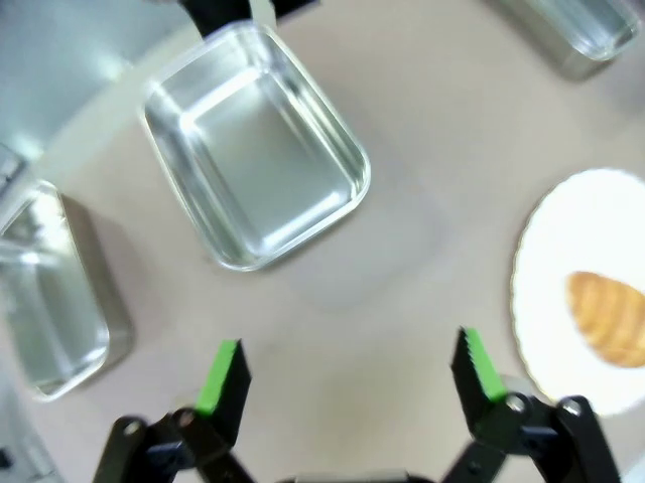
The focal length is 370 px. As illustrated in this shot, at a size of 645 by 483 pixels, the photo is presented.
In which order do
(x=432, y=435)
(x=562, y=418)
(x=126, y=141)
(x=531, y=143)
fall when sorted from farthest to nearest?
(x=126, y=141), (x=531, y=143), (x=432, y=435), (x=562, y=418)

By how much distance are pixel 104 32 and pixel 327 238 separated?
199.9 cm

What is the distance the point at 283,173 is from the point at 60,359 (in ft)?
0.97

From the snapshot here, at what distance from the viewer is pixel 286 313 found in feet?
0.95

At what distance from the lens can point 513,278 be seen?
0.28 meters

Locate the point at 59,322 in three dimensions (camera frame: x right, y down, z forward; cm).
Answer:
(-27.4, 7.9, 30.7)

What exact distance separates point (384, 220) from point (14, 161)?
6.735 ft

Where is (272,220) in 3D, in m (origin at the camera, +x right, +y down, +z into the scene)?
(-0.041, -0.021, 0.297)

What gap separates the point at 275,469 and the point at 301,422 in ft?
0.17

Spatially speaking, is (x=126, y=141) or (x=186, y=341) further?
(x=126, y=141)

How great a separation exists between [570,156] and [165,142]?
36.3cm

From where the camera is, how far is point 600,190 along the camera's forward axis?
0.26m

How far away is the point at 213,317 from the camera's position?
29.5 cm

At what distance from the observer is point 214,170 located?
0.999 feet

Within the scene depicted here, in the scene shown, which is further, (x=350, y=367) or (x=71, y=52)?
(x=71, y=52)

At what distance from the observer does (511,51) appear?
11.72 inches

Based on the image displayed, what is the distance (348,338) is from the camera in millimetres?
283

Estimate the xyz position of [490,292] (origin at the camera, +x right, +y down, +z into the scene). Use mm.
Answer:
(137, 37, 276)

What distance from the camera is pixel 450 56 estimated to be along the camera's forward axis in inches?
11.91

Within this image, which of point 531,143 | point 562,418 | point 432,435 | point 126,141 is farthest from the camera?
point 126,141

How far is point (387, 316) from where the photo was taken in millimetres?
282

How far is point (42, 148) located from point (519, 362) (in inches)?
79.11
